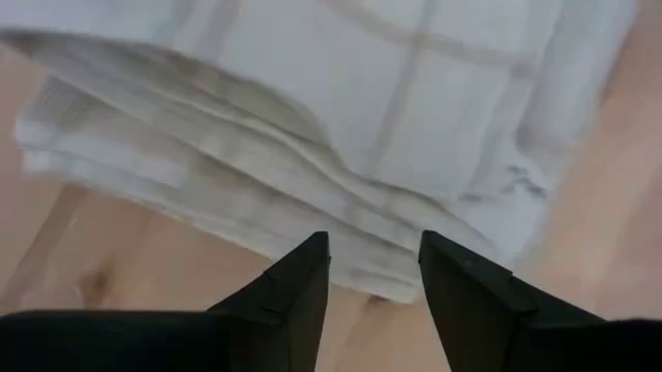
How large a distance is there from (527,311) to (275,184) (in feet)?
0.336

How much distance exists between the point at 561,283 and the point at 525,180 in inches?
2.02

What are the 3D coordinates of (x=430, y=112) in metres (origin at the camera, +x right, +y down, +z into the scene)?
(0.041, -0.032, 0.140)

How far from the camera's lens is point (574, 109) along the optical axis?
0.147 metres

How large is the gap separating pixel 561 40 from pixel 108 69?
191 mm

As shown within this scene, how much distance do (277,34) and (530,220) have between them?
0.136 meters

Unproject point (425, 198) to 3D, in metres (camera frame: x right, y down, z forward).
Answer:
(0.039, 0.004, 0.143)

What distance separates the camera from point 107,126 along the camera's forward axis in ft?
0.441

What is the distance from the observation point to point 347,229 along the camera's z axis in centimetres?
14.3

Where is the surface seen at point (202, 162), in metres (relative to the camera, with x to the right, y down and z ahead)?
(-0.054, -0.011, 0.137)

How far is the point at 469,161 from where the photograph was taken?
0.141m

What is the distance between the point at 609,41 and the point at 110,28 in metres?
0.209

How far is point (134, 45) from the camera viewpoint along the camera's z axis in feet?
0.423

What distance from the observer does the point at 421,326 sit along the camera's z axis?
14.7cm

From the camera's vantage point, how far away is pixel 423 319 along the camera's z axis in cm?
14.7

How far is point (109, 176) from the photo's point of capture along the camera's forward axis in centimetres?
13.3

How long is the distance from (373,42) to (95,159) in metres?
0.123

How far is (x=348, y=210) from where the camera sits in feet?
0.466
